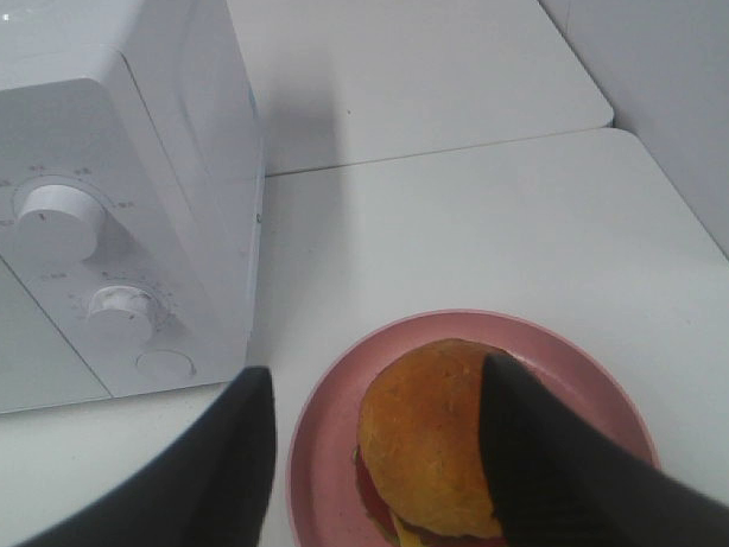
What's the distance to the burger from the camera position?
approximately 27.1 centimeters
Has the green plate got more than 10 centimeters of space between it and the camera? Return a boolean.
no green plate visible
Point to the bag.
not visible
